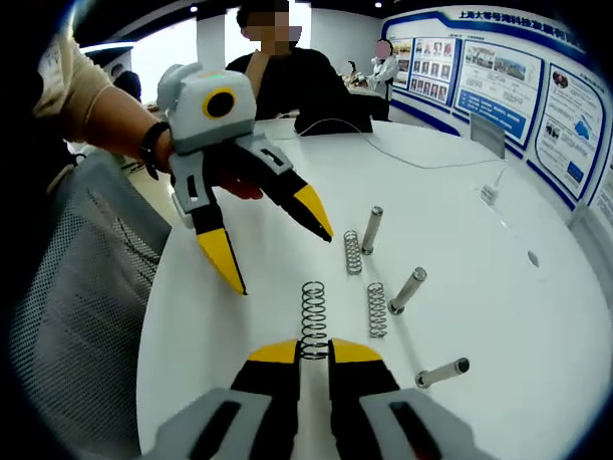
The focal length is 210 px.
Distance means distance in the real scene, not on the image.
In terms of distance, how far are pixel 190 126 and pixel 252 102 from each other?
0.057 m

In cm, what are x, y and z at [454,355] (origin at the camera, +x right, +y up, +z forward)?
(14.0, -11.7, 13.8)

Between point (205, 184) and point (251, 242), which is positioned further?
point (251, 242)

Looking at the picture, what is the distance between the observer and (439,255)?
0.228 m

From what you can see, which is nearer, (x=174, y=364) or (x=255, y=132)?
(x=174, y=364)

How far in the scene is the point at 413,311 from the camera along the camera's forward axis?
177mm

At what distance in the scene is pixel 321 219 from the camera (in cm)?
16.8

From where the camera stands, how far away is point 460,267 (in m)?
0.214

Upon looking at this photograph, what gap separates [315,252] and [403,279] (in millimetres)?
102

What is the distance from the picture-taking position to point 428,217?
11.16 inches

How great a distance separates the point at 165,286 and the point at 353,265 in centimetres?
21.1

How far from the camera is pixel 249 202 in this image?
0.301 meters

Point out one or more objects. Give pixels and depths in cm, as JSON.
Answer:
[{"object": "person", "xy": [281, 72], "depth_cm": 58.8}]

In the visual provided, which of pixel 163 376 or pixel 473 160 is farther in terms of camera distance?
pixel 473 160

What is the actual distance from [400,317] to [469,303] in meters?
0.094

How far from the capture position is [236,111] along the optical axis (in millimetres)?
152

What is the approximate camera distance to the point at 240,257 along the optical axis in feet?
0.741

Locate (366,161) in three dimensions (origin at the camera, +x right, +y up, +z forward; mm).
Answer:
(124, 144, 413)
